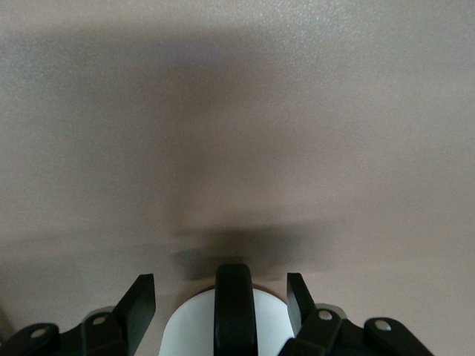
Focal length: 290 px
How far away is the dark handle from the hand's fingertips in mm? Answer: about 46 millimeters
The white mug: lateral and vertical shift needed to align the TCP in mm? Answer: left: 18 millimeters, then down: 19 millimeters
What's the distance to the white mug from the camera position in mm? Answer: about 154 millimeters
